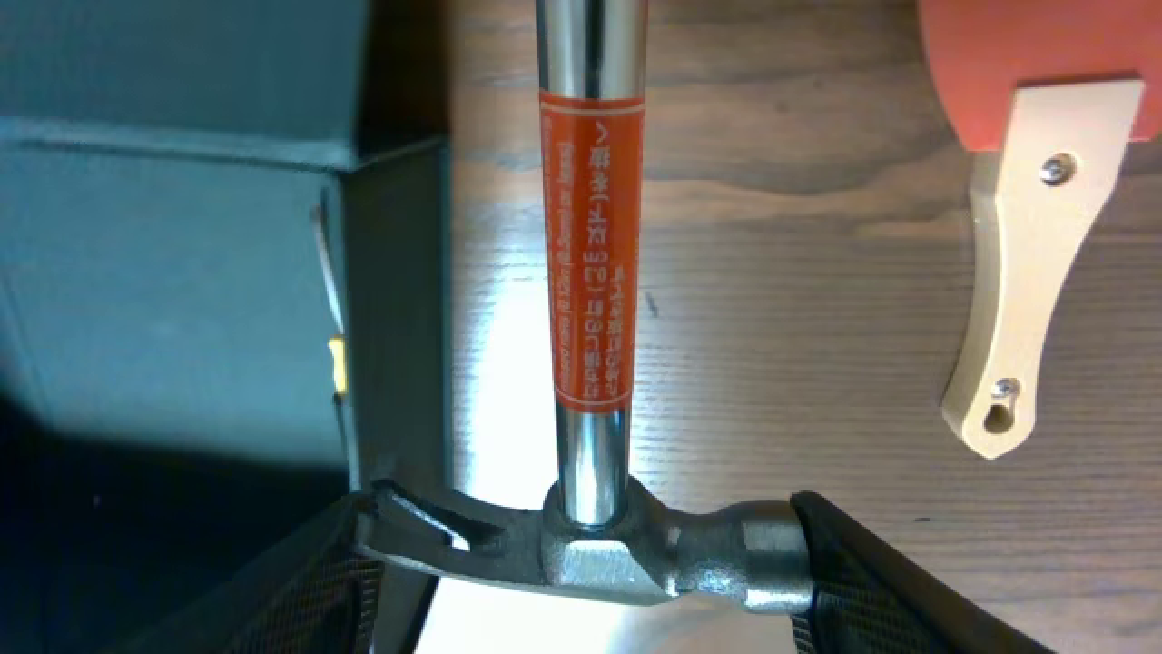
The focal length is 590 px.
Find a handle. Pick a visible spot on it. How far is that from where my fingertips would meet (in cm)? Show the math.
Where the fingertips would meet: at (574, 541), depth: about 9.5 cm
Handle: at (1043, 182), depth: about 17.7 cm
Forward = object depth - fingertip depth = 17.7 - 9.5 = 8.2 cm
Right of the fingertips: about 14.2 cm
Down from the fingertips: about -7.8 cm
Total distance = sqrt(forward^2 + right^2 + down^2) = sqrt(8.2^2 + 14.2^2 + (-7.8)^2) = 18.2 cm
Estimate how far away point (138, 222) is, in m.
0.219
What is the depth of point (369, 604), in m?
0.090
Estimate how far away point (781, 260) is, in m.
0.208
